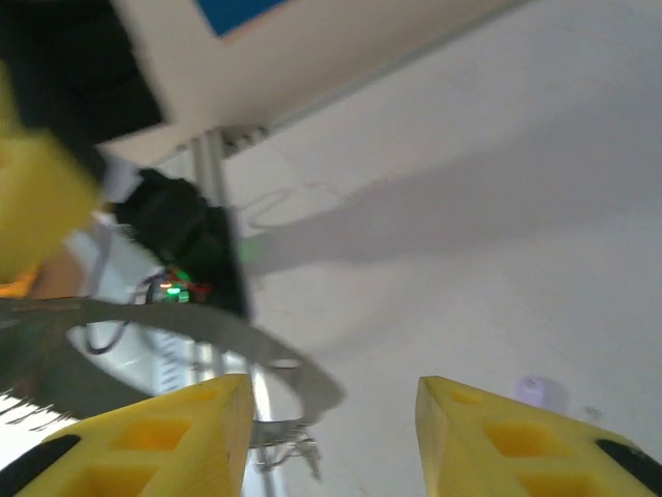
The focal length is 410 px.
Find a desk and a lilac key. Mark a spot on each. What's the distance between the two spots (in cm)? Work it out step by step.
Desk: at (465, 207), depth: about 44.2 cm
Lilac key: at (533, 390), depth: about 31.6 cm
Offset across the image: about 15.6 cm
Depth offset = 44.2 - 31.6 = 12.6 cm
Straight-line distance = sqrt(offset across the image^2 + depth offset^2) = sqrt(15.6^2 + 12.6^2) = 20.1 cm
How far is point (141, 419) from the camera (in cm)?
7.1
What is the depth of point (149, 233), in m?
0.403
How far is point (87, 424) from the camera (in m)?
0.068
